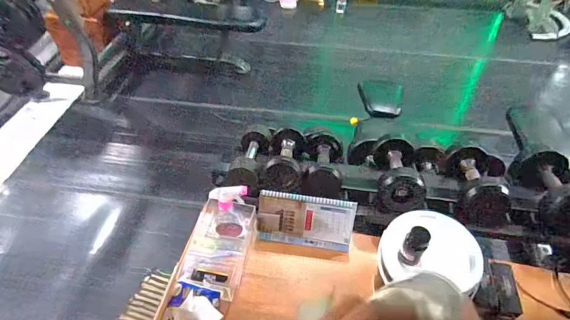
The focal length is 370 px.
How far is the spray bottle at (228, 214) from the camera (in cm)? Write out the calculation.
Edge pixels: (228, 186), (228, 237)
Physical size ≈ 12.9 cm
Size in the image = 237 - 186 = 51 px
Depth = focal length · physical size / size in the image = 370 · 12.9 / 51 = 93.6 cm
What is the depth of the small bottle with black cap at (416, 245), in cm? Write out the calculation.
Edge pixels: (424, 227), (405, 264)
Physical size ≈ 8.2 cm
Size in the image = √((424 - 405)² + (264 - 227)²) = 42 px
Depth = focal length · physical size / size in the image = 370 · 8.2 / 42 = 72.2 cm
